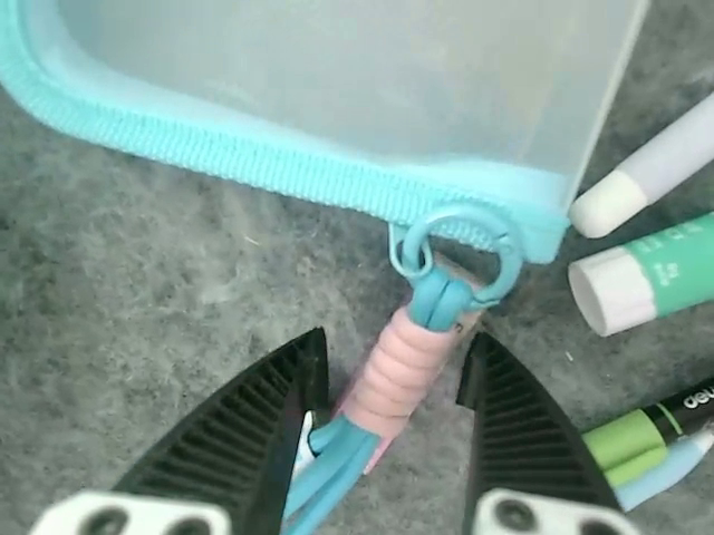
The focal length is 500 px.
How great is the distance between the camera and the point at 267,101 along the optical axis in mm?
125

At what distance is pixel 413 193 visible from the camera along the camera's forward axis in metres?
0.10

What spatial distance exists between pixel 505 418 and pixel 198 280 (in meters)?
0.09

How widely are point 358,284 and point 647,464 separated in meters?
0.09

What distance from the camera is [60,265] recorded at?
0.14 metres

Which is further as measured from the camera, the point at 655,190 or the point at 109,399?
the point at 109,399

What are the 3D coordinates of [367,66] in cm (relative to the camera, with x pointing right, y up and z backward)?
(0.0, 4.9, -12.2)

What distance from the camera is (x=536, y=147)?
0.412 feet

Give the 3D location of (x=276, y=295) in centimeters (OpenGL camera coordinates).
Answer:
(-2.5, -0.8, -13.8)

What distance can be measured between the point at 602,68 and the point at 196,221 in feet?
0.35

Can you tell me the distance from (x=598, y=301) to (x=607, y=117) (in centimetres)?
4.5

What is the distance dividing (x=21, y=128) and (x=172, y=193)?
1.60 inches

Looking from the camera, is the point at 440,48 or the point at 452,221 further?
the point at 440,48

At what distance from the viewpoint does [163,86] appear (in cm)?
12.5

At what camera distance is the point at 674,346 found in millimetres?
139

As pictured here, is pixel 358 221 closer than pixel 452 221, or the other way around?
pixel 452 221

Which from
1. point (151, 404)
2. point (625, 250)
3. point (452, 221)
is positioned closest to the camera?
point (452, 221)

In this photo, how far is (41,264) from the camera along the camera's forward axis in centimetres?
13.8

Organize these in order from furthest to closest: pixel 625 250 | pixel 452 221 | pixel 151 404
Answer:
1. pixel 151 404
2. pixel 625 250
3. pixel 452 221

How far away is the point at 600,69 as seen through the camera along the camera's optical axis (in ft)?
0.39

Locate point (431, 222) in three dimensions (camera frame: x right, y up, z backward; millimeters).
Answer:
(13, 9, -98)

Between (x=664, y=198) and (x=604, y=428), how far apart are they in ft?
0.21

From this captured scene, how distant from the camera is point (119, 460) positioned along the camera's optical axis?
155 mm
